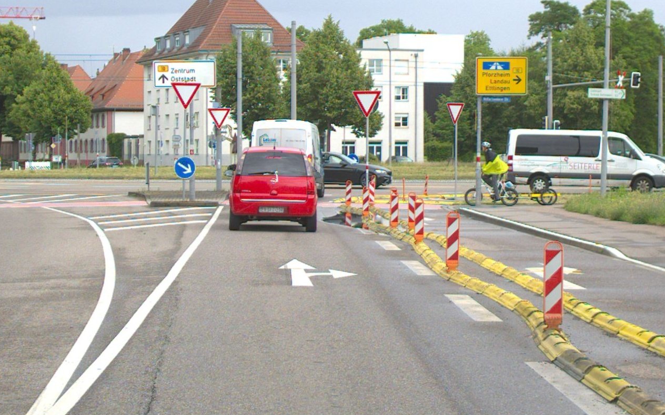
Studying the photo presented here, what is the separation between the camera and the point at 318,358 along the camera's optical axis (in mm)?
13070

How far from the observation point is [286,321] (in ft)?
51.7

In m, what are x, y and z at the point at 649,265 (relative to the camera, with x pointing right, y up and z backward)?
(4.39, -0.79, -25.13)

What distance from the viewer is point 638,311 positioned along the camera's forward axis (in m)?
17.4

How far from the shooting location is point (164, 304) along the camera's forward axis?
686 inches

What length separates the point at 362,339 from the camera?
14422mm

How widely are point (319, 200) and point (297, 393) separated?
22576 mm

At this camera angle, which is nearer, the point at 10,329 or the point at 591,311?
the point at 10,329

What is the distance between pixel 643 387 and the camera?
455 inches

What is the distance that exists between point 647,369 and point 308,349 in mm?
2550

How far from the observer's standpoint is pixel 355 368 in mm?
12632

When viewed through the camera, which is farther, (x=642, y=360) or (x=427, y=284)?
(x=427, y=284)

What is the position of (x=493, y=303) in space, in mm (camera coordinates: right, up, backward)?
(1611, -954, -18106)

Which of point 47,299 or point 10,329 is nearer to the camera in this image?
point 10,329

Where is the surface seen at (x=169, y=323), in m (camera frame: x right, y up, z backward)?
(-1.41, -1.00, -15.56)

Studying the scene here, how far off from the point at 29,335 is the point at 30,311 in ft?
7.33

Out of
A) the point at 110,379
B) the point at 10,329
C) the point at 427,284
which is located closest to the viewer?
the point at 110,379

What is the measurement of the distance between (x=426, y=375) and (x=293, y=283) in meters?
8.14

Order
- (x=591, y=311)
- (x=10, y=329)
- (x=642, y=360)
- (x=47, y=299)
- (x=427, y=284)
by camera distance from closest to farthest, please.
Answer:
(x=642, y=360) → (x=10, y=329) → (x=591, y=311) → (x=47, y=299) → (x=427, y=284)

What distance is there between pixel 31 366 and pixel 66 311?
13.9 ft

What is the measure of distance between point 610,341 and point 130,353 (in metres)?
3.95

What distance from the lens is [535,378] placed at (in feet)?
39.3

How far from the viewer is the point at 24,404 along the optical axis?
10757mm
